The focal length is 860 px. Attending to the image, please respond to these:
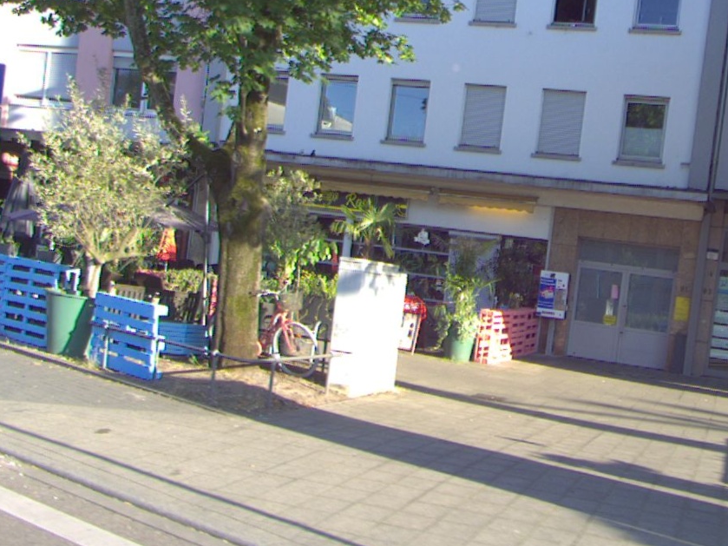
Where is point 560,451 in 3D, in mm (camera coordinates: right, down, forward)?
(1953, 1707, 8264)

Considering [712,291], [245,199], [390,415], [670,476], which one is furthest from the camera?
[712,291]

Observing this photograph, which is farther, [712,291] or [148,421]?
[712,291]

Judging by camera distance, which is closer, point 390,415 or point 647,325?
point 390,415

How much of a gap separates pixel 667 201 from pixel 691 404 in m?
5.83

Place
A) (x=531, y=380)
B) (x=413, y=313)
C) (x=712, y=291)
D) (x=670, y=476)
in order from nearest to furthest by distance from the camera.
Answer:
1. (x=670, y=476)
2. (x=531, y=380)
3. (x=413, y=313)
4. (x=712, y=291)

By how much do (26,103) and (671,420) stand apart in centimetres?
2135

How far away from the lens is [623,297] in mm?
19336

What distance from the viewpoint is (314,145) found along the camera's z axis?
2250 cm

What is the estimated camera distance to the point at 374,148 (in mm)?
21792

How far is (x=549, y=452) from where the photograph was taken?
814 cm

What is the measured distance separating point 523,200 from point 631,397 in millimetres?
6900

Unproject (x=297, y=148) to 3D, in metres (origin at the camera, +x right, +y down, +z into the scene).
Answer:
(-1.62, -3.08, 22.71)

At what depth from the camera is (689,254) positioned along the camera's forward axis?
60.4ft

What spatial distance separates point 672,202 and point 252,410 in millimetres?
12334

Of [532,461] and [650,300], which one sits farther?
[650,300]

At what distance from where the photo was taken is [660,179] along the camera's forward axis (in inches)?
738

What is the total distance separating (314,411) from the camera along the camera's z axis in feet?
30.4

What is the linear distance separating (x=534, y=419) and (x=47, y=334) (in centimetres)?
606

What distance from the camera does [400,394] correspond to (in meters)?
11.4

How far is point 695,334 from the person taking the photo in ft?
59.5

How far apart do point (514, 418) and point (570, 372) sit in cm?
649

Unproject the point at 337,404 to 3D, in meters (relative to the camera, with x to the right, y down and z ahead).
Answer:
(-0.27, 1.45, 9.94)
